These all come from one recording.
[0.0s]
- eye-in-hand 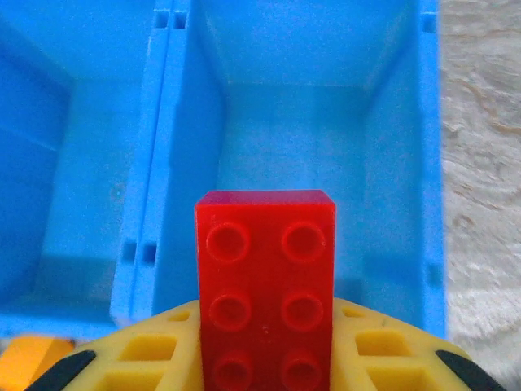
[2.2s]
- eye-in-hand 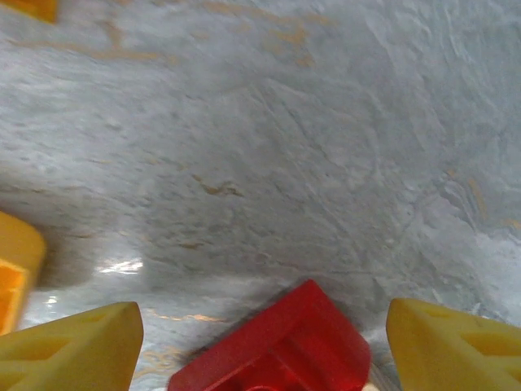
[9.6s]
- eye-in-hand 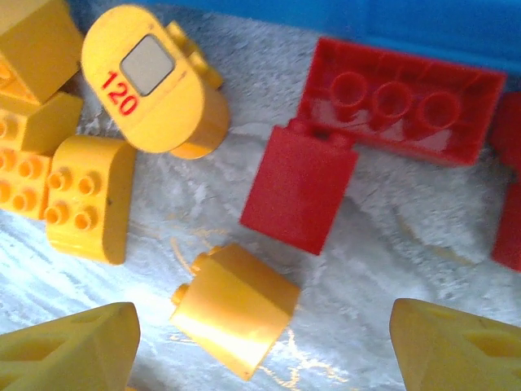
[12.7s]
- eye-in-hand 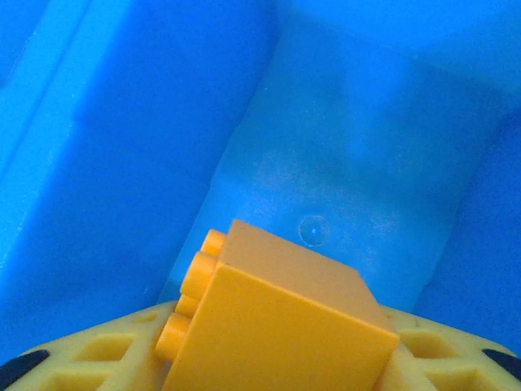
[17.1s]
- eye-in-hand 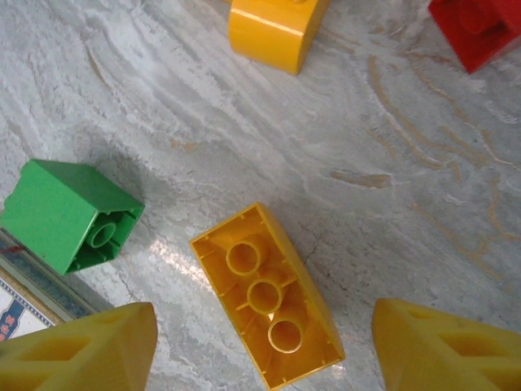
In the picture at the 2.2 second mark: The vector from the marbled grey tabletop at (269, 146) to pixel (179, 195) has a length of 3.2 cm.
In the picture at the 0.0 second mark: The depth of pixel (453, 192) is 26.6 cm.
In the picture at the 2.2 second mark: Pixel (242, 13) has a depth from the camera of 8.6 cm.
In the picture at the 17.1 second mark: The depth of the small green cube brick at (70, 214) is 12.3 cm.
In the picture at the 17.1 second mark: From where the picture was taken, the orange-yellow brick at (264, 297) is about 12.3 cm away.
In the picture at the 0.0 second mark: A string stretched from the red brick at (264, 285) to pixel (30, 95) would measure 30.2 cm.
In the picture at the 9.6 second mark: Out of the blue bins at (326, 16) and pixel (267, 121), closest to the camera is the blue bins at (326, 16).
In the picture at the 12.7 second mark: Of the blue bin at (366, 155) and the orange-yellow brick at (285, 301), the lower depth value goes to the orange-yellow brick.
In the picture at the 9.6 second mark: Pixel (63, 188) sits 14.5 cm from the camera.
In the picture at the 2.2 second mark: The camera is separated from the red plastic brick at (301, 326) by 9.1 cm.
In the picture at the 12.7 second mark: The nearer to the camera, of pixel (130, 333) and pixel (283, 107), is pixel (130, 333).
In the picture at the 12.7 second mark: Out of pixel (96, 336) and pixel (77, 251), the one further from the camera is pixel (77, 251).
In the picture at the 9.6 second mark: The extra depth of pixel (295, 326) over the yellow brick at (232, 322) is 2.8 cm.
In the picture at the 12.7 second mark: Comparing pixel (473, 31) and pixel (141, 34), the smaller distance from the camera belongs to pixel (141, 34).
